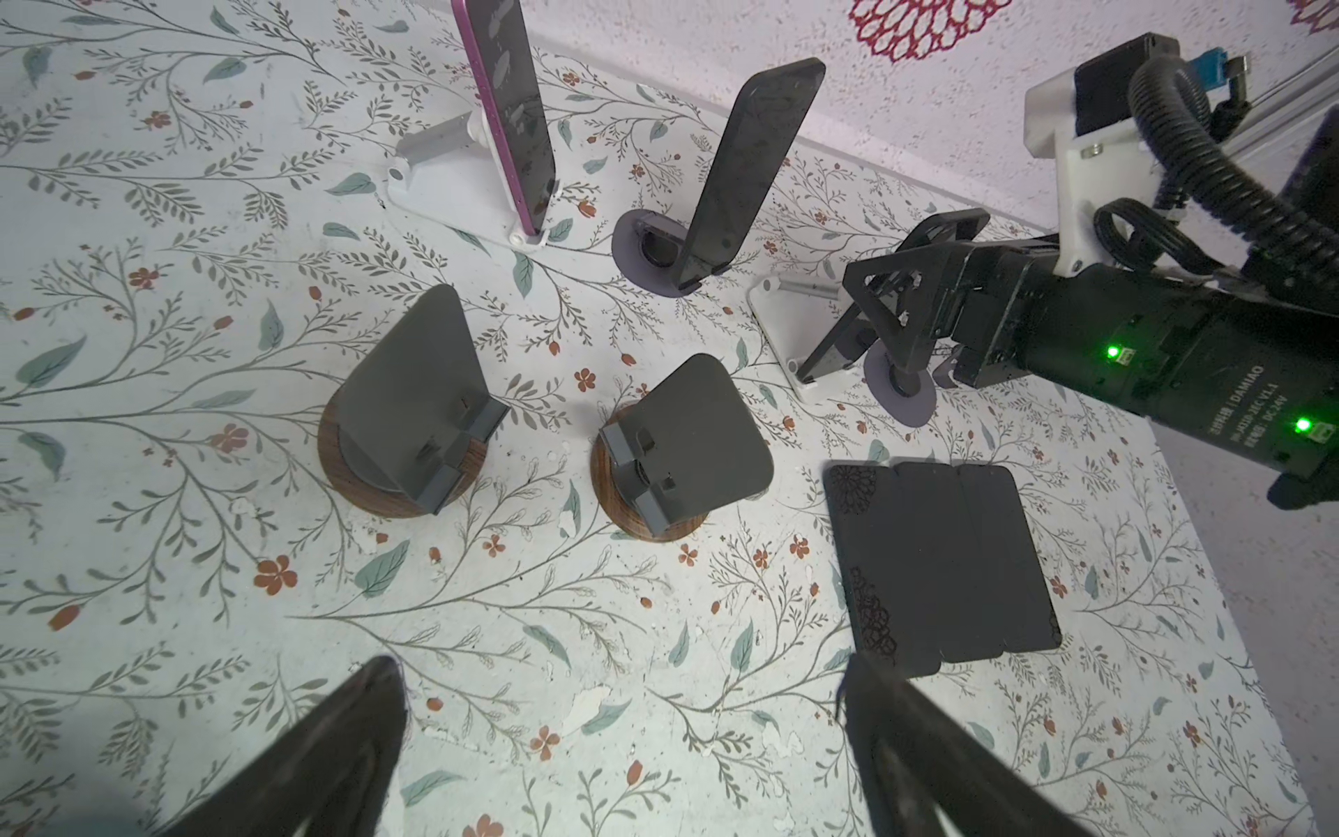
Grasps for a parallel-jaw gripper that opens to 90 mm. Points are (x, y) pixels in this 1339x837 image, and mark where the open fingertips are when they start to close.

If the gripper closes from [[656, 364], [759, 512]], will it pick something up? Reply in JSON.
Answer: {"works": true}

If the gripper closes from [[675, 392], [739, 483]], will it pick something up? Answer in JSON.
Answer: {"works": false, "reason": "too_narrow"}

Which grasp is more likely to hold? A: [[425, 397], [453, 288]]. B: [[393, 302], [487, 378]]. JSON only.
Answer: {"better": "B", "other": "slips"}

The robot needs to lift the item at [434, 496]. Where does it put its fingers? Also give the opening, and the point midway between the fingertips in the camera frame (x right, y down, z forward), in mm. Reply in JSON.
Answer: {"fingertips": [[386, 311], [487, 371]], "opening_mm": 49, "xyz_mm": [-85, -30, 208]}

